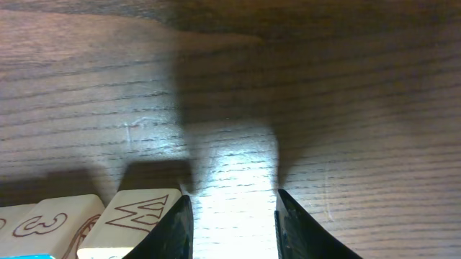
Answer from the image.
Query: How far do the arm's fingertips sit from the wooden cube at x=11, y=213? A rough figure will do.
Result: approx. 10 centimetres
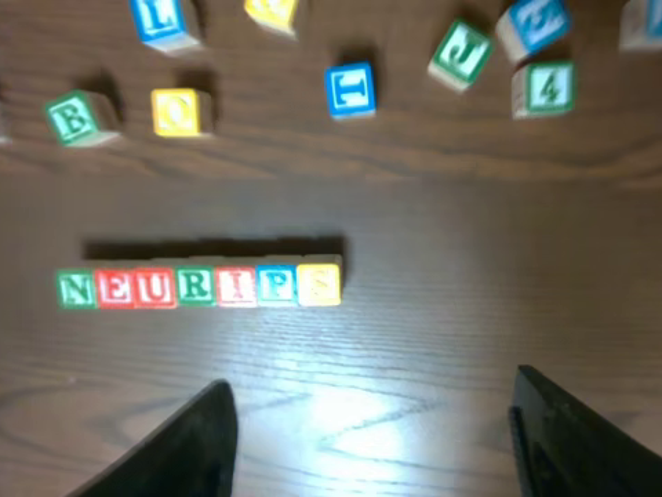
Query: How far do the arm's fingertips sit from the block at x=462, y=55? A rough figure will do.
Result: approx. 25 centimetres
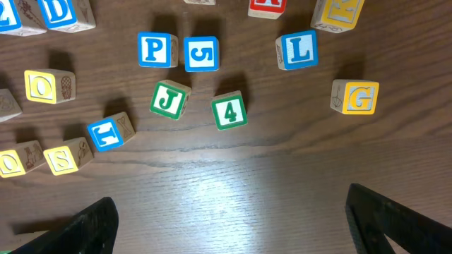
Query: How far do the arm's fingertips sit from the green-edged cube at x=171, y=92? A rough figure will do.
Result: approx. 15 centimetres
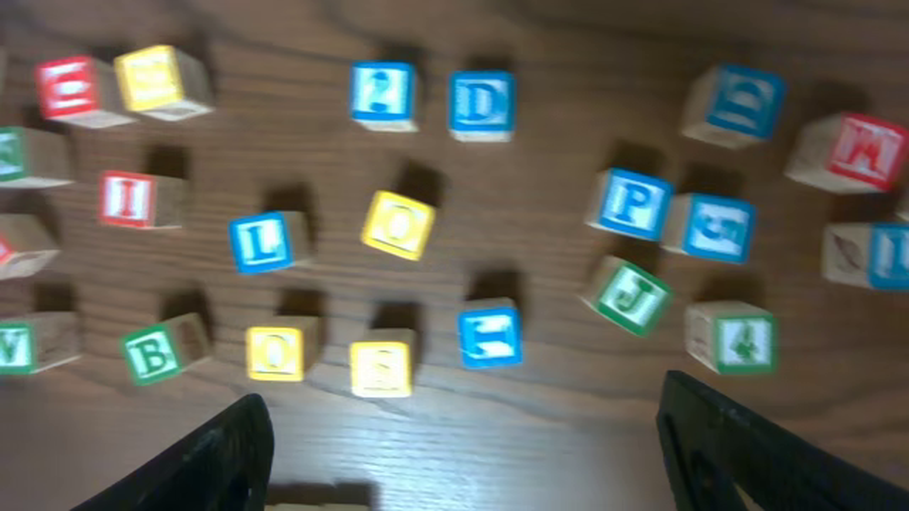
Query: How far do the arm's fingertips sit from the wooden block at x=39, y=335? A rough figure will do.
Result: approx. 30 centimetres
